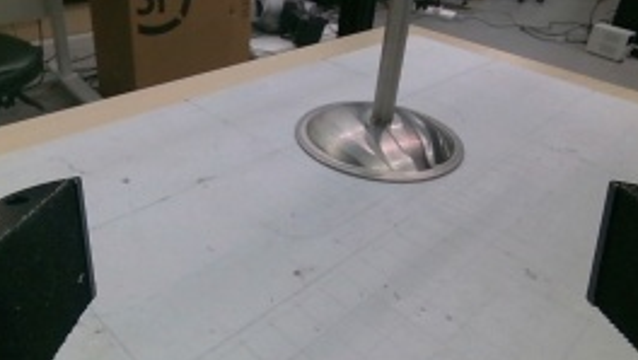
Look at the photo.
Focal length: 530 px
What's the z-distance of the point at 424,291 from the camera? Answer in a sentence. The estimated depth of the point at 424,291 from the camera is 32.0 cm.
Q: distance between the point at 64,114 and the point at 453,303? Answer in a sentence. The straight-line distance between the point at 64,114 and the point at 453,303 is 37.8 cm.
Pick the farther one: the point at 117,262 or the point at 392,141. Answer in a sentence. Between the point at 392,141 and the point at 117,262, the one that lies farther from the camera is the point at 392,141.
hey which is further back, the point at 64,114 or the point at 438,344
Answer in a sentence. Given the point at 64,114 and the point at 438,344, the farther one from the lens is the point at 64,114.
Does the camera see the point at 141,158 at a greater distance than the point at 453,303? yes
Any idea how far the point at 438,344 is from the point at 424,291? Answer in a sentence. Between the point at 438,344 and the point at 424,291, the distance is 4.1 cm.
